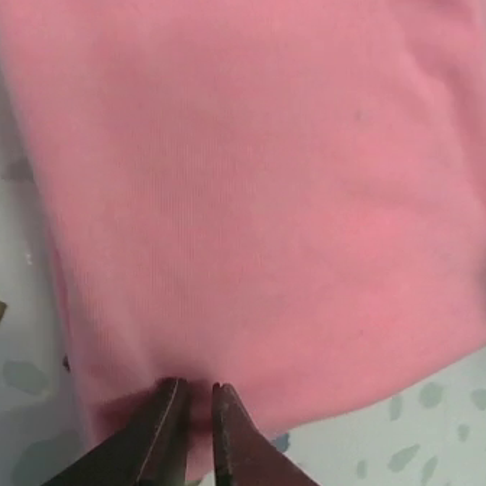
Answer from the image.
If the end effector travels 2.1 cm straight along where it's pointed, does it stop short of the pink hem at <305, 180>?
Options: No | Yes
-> Yes
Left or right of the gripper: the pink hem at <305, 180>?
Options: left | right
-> right
